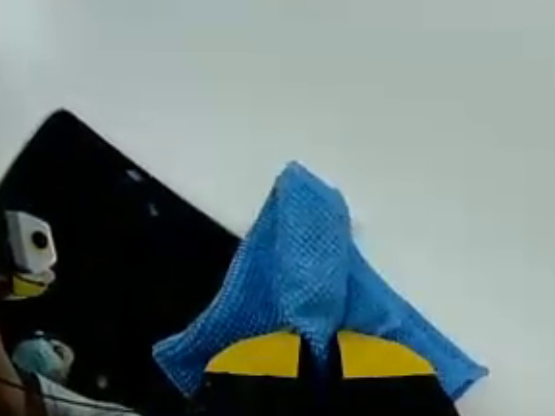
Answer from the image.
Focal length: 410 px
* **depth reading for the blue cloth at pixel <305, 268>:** 10.8 cm
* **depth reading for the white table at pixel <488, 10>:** 16.8 cm
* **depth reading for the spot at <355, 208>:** 15.0 cm
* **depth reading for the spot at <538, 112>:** 14.5 cm
